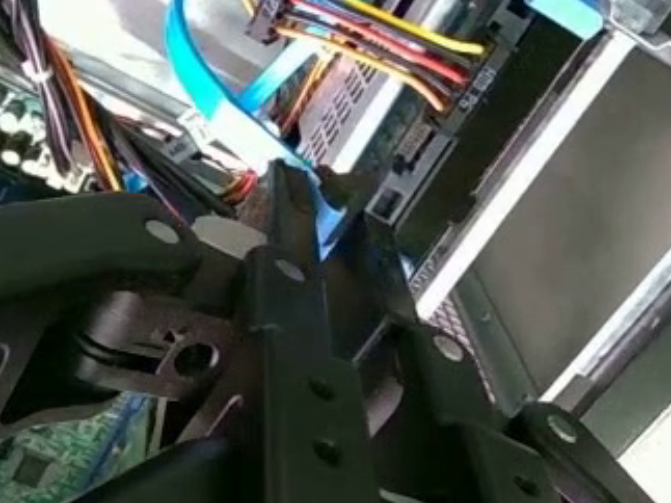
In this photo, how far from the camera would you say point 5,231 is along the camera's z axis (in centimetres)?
9.1

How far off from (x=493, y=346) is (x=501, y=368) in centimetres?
1.3

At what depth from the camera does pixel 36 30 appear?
253 millimetres

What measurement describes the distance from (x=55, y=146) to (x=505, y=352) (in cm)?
17.5

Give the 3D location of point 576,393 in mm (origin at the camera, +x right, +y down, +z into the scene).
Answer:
(63, 38, 222)

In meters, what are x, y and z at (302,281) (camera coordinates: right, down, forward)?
(-0.005, 0.004, 0.116)

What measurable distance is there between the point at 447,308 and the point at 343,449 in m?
0.24

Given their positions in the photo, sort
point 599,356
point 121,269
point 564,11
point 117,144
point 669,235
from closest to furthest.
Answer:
point 121,269, point 564,11, point 599,356, point 669,235, point 117,144

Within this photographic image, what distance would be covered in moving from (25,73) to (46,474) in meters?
0.23

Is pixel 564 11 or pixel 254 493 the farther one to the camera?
pixel 564 11

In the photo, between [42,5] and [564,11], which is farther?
[42,5]

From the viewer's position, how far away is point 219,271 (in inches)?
4.55

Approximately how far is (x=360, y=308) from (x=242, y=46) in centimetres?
22.7

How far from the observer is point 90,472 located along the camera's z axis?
41.1 cm

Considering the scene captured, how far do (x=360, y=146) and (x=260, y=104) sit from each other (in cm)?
9.5

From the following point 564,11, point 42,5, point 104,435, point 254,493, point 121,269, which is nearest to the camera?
point 254,493

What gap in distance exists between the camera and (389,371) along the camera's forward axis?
0.399ft

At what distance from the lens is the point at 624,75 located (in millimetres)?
299

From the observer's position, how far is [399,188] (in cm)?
20.9

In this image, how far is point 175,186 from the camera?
11.33 inches

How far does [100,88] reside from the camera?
33.7 cm

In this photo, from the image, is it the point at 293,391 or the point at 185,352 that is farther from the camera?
the point at 185,352

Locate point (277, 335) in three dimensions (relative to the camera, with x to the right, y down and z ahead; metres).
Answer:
(-0.007, 0.010, 0.099)
